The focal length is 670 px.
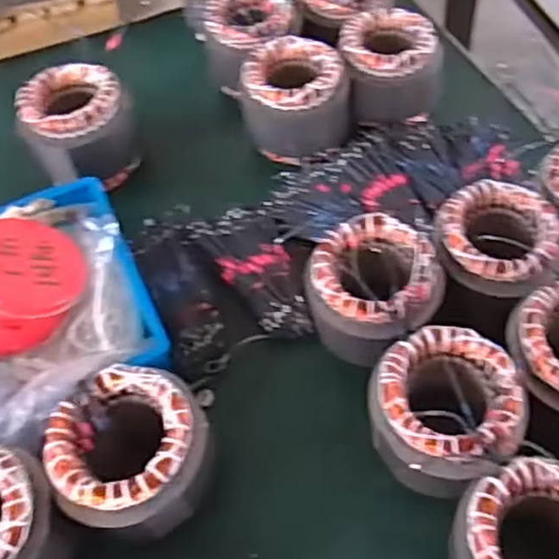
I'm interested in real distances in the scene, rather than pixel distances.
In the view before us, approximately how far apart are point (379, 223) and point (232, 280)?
210 mm

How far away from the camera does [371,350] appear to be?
747mm

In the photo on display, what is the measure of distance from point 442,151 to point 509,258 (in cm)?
26.0

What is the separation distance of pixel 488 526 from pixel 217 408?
0.331 meters

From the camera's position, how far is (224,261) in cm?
86.3

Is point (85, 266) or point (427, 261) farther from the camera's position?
point (85, 266)

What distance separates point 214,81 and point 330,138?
30.9 centimetres

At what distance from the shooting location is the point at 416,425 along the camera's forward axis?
632 millimetres

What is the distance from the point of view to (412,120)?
99.1 centimetres

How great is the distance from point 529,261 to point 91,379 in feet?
1.542

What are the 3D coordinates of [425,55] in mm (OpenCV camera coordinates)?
(207, -318, 913)

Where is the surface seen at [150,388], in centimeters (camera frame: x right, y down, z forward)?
(-12.5, 10.5, 67.4)

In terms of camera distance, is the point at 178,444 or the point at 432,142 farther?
the point at 432,142

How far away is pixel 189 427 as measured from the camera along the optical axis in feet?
2.156

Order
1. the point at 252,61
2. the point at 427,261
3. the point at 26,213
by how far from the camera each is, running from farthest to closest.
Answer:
the point at 252,61 > the point at 26,213 > the point at 427,261

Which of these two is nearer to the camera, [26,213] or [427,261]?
[427,261]

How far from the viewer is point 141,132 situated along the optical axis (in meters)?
1.002

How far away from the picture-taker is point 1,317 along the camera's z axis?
0.745 meters

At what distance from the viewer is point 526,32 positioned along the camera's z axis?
2.035 m

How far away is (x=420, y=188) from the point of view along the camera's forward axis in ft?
2.939

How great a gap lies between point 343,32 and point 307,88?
0.151 metres

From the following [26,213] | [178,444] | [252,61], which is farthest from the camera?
[252,61]

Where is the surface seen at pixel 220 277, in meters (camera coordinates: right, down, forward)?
(-0.073, -0.004, 0.856)
